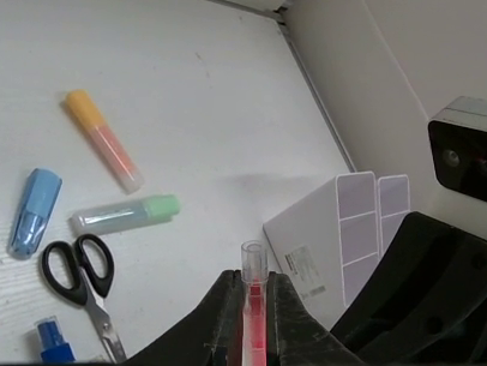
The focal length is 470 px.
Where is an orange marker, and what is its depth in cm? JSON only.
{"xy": [79, 103], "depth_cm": 47.9}
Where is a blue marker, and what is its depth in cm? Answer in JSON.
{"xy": [42, 186], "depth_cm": 41.8}
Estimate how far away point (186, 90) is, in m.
0.63
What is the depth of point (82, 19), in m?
0.55
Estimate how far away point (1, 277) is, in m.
0.38
